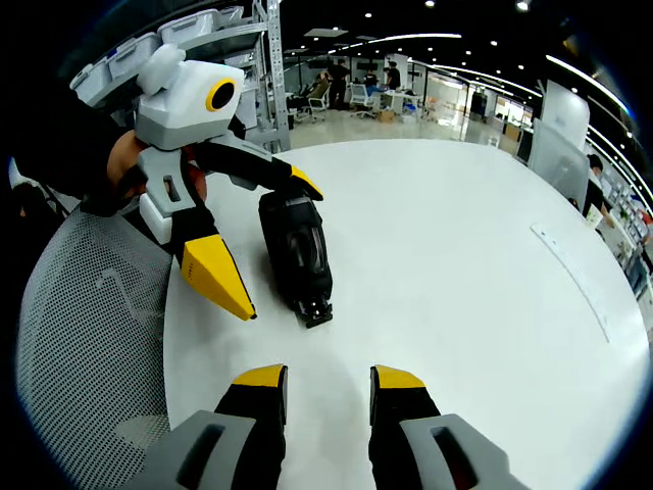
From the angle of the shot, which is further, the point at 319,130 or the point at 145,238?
the point at 319,130

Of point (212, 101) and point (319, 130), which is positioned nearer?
point (212, 101)

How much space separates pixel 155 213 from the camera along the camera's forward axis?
0.08m

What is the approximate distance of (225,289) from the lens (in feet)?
0.33

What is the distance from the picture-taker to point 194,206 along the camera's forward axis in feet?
0.32

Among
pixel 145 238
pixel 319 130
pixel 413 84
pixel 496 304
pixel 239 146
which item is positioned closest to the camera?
pixel 239 146

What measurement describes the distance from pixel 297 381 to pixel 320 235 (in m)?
0.12

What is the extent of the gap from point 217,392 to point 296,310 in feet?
0.34

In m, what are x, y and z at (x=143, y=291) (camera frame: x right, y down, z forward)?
(-0.223, 0.038, 0.187)

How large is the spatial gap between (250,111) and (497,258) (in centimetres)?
109.7

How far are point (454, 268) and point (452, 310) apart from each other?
56 mm

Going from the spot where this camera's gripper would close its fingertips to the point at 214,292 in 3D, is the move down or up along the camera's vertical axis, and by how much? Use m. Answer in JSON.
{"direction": "up", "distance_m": 0.044}

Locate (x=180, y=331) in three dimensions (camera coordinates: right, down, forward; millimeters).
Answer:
(-149, 71, 171)

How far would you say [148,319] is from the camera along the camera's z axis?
0.18 metres

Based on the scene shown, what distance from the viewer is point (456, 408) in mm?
120

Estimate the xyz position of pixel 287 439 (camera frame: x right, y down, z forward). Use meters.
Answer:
(-0.030, 0.130, 0.114)

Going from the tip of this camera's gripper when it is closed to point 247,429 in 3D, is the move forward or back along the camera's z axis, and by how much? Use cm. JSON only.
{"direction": "back", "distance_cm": 7.5}

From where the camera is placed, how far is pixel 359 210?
28.7cm

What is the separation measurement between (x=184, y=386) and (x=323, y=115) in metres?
4.66

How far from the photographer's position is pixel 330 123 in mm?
3355

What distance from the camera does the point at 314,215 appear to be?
0.544 ft

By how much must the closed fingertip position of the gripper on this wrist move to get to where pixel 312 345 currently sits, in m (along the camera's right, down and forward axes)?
(-0.017, 0.008, 0.042)

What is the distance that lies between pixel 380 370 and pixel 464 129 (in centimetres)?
541.7

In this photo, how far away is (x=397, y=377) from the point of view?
0.09 metres

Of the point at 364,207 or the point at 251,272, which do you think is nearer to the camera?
the point at 251,272

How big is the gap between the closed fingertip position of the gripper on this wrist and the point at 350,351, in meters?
0.04

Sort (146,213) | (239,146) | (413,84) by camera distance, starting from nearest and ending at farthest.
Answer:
(146,213), (239,146), (413,84)
